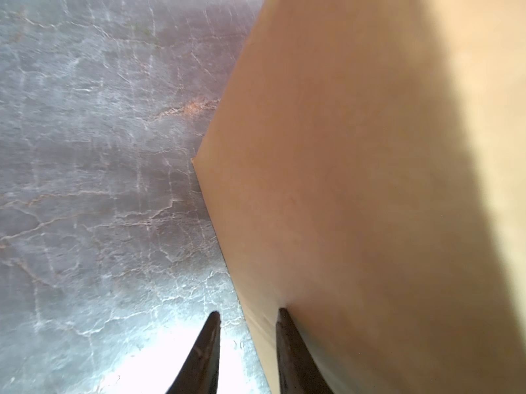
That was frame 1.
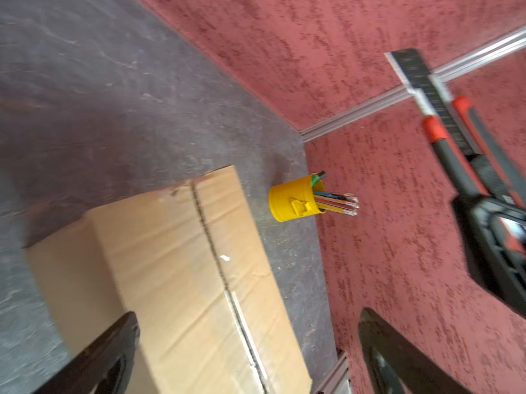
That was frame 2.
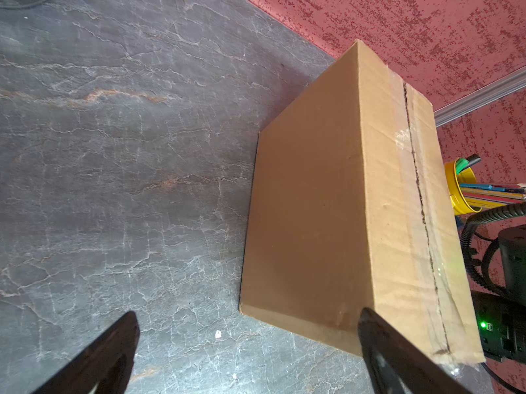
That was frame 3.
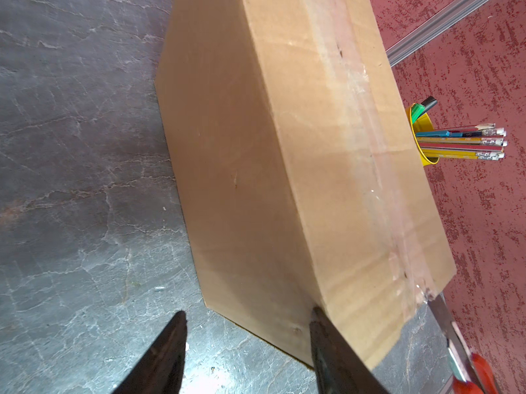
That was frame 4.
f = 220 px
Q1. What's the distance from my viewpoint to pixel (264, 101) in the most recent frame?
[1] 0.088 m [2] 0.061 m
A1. [1]

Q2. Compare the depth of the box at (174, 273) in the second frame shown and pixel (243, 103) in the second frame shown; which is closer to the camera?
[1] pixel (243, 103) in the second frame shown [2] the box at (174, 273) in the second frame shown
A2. [2]

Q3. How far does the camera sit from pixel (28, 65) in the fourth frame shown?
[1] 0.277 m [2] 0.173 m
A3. [2]

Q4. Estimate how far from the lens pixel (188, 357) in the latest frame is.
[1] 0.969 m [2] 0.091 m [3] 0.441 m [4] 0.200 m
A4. [4]

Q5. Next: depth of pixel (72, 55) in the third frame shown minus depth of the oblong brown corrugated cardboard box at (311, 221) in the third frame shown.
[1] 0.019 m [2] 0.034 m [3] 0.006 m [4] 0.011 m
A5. [2]

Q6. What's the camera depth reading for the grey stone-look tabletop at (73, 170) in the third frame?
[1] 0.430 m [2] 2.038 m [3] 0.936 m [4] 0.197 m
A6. [4]

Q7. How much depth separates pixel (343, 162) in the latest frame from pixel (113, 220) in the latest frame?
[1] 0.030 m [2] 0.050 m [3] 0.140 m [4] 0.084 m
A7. [4]

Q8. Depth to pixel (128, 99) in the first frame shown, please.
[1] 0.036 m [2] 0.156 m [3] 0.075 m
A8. [2]

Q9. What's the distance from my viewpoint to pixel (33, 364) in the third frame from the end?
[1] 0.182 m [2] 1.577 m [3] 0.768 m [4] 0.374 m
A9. [1]

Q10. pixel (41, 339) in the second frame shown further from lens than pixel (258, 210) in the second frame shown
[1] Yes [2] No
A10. [2]

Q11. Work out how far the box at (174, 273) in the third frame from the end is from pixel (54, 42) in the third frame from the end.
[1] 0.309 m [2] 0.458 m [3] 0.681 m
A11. [1]

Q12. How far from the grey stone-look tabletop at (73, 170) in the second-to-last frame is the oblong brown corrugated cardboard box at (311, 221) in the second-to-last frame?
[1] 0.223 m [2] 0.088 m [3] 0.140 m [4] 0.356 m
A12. [1]

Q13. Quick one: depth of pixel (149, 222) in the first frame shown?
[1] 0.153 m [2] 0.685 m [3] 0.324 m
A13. [1]

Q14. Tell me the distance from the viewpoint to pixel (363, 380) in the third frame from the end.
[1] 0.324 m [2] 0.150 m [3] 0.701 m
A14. [3]

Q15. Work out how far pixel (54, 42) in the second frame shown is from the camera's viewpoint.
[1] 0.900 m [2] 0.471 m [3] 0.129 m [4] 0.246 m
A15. [4]

